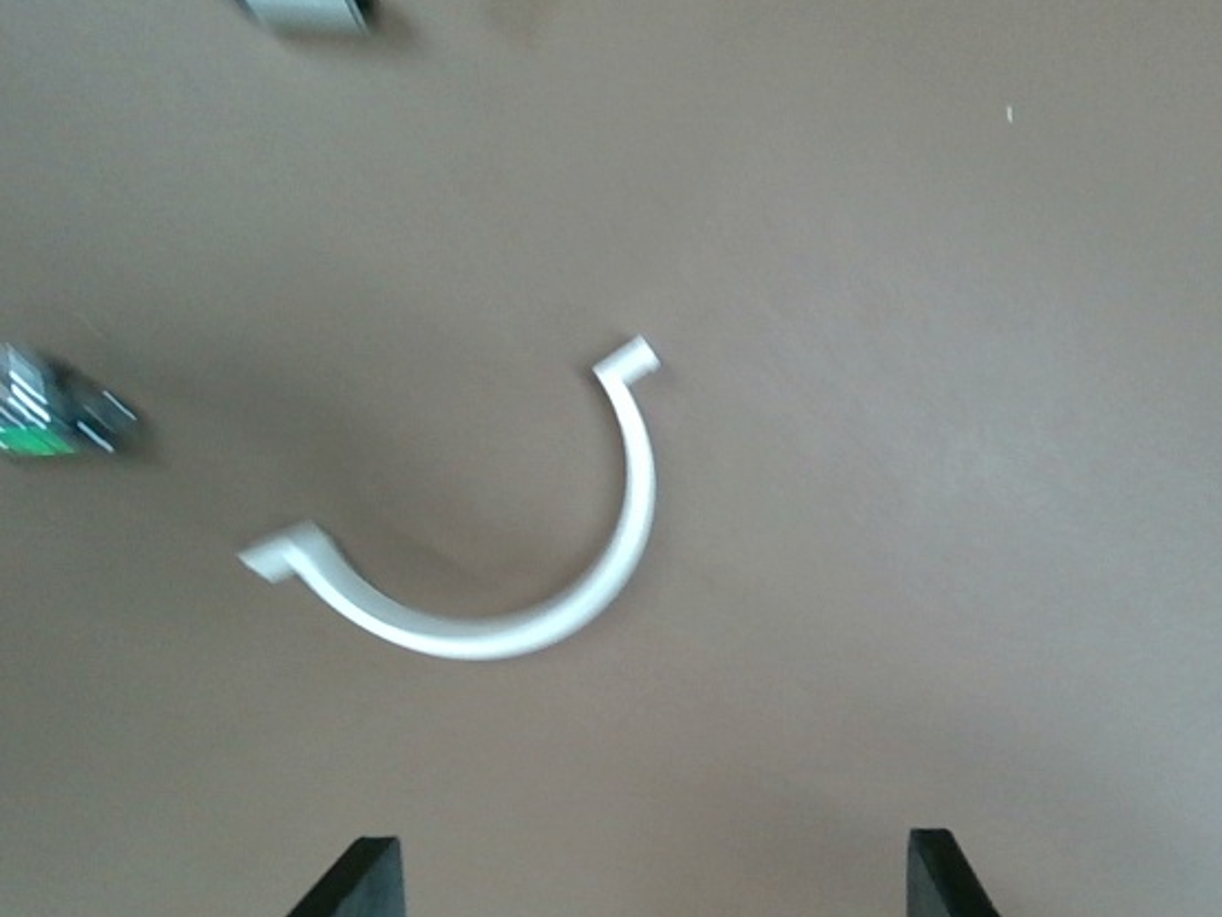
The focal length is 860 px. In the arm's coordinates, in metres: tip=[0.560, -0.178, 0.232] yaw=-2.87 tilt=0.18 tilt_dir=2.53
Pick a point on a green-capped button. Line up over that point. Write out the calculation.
Green-capped button: pixel (56, 416)
Spot straight below the gripper: (630, 552)
Error right in the image ≈ -0.229 m
Error up in the image ≈ 0.069 m
Image right, in the arm's axes = (cos(yaw), sin(yaw)) = (cos(-2.87), sin(-2.87)) = (-0.963, -0.268)
Image up, in the arm's axes = (-sin(yaw), cos(yaw)) = (0.268, -0.963)
Move = error right × image right + error up × image up = -0.229 × (-0.963, -0.268) + 0.069 × (0.268, -0.963) = (0.239, -0.005) m
New position = tip + move = (0.560, -0.178) + (0.239, -0.005) = (0.799, -0.183) m
Distance to move = √(0.239² + (-0.005)²) = 0.239 m
Already lined up (within 0.02 m)? 0.239 ≥ 0.02, so no
